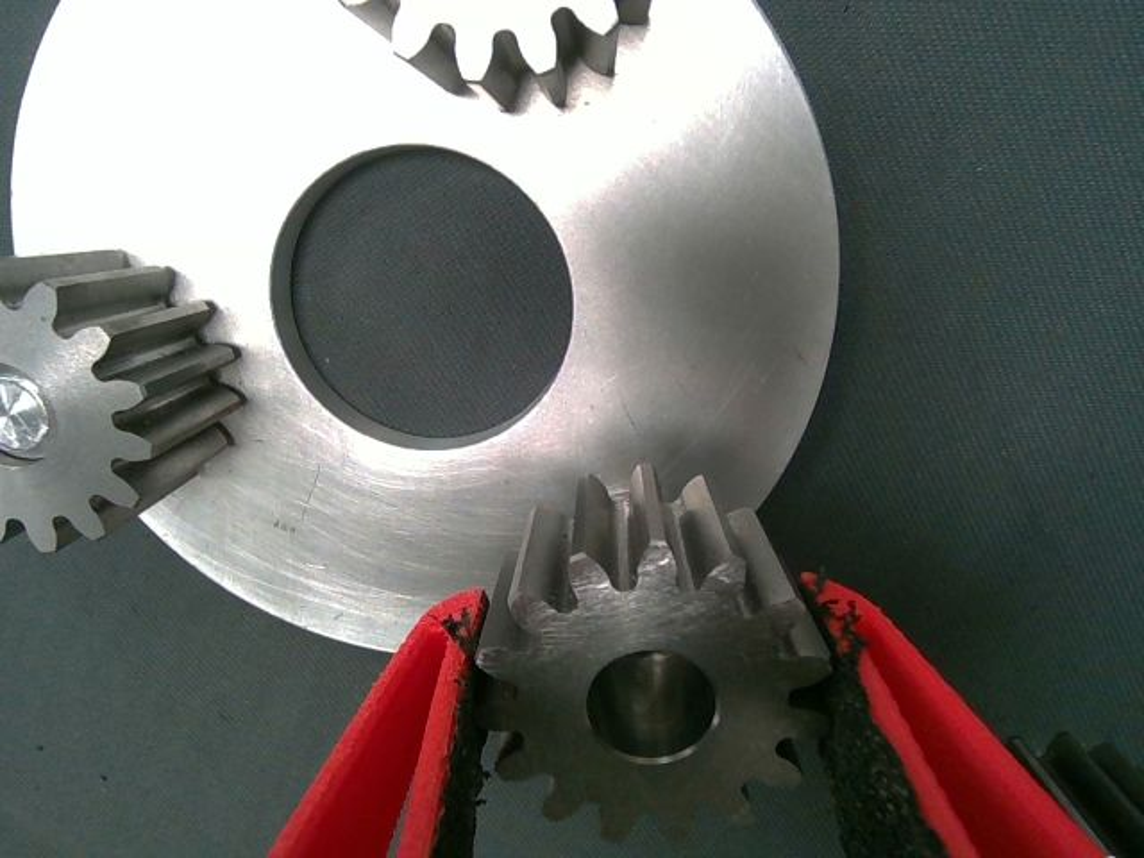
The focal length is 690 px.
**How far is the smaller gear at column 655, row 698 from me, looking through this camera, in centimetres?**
Depth: 8.4 centimetres.

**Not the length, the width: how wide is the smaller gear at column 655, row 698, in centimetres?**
roughly 3.8 centimetres

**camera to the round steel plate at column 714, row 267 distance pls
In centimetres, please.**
Somewhere near 11.1 centimetres.

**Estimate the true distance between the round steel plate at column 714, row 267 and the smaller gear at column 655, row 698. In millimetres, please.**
It's about 66 millimetres.

